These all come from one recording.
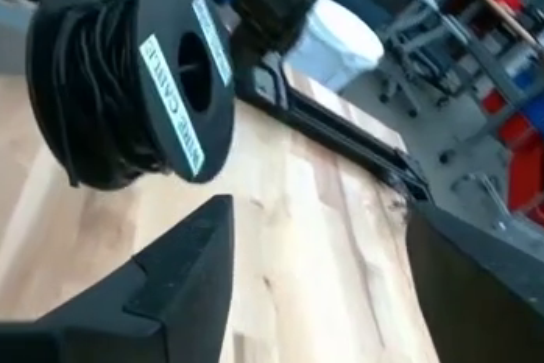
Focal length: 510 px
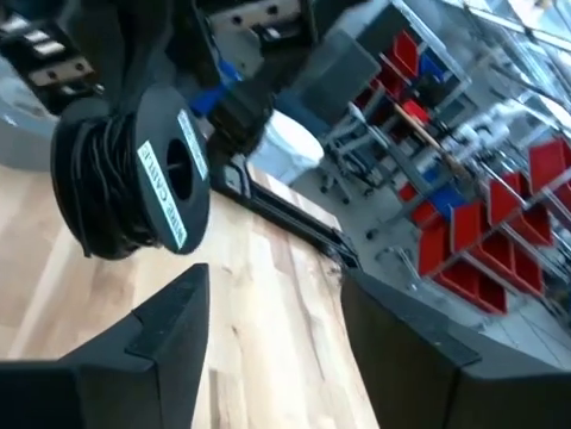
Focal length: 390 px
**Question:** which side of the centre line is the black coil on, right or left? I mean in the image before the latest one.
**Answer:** Left

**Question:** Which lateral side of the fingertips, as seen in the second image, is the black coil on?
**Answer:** Left

